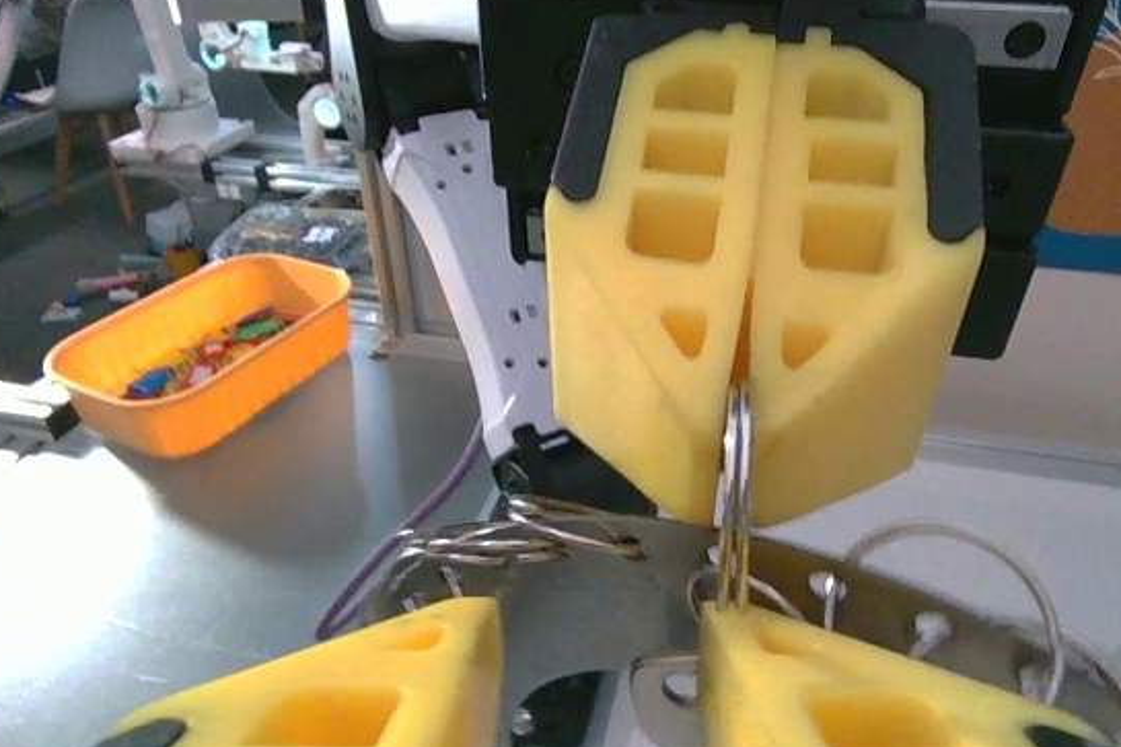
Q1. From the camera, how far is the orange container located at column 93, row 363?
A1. 692 mm

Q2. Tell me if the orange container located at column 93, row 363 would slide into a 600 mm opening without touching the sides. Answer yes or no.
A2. yes

